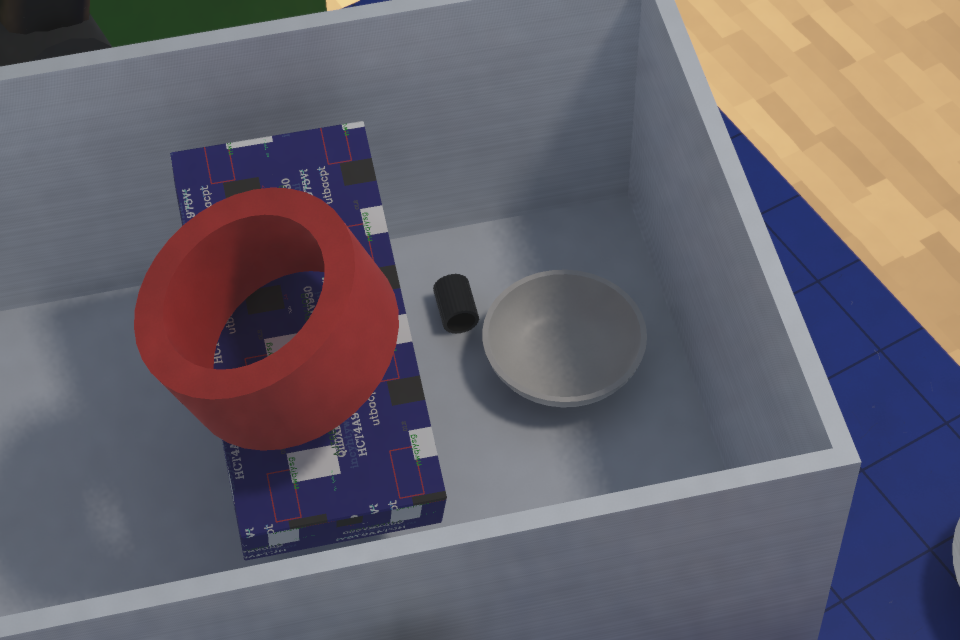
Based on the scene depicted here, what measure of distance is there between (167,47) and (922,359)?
0.414m

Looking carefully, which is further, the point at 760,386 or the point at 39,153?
the point at 39,153

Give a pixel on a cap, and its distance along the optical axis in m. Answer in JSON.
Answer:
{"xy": [456, 303], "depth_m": 1.073}

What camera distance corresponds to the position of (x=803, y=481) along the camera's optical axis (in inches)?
33.01

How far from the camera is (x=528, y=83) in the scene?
3.448 feet

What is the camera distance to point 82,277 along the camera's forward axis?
42.94 inches

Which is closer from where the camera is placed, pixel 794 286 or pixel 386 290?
pixel 386 290

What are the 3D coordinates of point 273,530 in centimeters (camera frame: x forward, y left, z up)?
(91.9, 9.1, -9.2)

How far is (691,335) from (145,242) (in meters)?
0.285

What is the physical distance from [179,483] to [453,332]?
0.531ft

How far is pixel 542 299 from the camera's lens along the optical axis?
1.083 metres

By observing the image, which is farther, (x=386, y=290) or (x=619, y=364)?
(x=619, y=364)

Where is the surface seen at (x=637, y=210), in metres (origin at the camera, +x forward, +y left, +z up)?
(1.123, -0.085, 0.059)

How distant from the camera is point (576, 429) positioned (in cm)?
104.8

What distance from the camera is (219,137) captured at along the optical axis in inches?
40.59

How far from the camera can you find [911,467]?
1.036 meters

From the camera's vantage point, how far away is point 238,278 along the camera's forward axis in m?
0.938

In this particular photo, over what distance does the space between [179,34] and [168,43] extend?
0.716 meters
